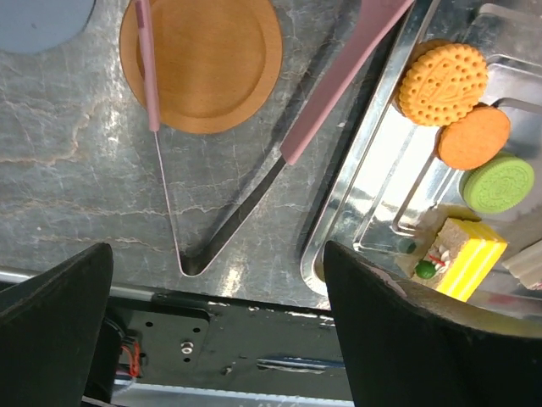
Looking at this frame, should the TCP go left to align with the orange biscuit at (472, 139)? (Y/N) N
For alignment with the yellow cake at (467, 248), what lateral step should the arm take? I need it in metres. 0.178 right
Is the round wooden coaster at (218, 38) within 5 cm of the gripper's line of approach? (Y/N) Y
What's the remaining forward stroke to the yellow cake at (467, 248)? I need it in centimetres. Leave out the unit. 5.9
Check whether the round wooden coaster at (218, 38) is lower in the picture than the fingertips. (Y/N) N
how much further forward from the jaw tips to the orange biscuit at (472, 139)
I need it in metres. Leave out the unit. 0.101
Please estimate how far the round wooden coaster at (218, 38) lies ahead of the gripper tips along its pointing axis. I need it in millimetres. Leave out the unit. 115
